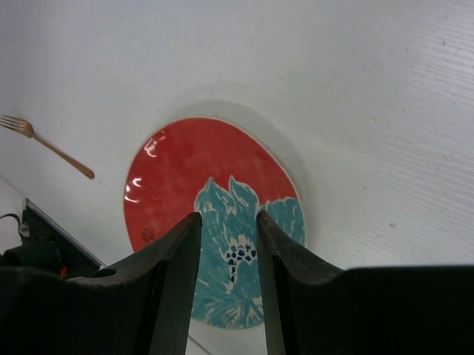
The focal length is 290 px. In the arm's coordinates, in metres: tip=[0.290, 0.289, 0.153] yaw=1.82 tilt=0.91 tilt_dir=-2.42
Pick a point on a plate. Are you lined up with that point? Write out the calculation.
Plate: pixel (201, 166)
Spot straight below the gripper: (294, 192)
Error right in the picture ≈ -0.097 m
Error up in the picture ≈ 0.020 m
Picture right, in the arm's axes = (cos(yaw), sin(yaw)) = (cos(1.82), sin(1.82)) = (-0.247, 0.969)
Picture up, in the arm's axes = (-sin(yaw), cos(yaw)) = (-0.969, -0.247)
Move = error right × picture right + error up × picture up = -0.097 × (-0.247, 0.969) + 0.020 × (-0.969, -0.247) = (0.005, -0.099) m
Target = tip + move = (0.290, 0.289) + (0.005, -0.099) = (0.295, 0.190) m
Distance to move = √(0.005² + (-0.099)²) = 0.099 m
Lined up (within 0.02 m)? 0.099 ≥ 0.02, so no
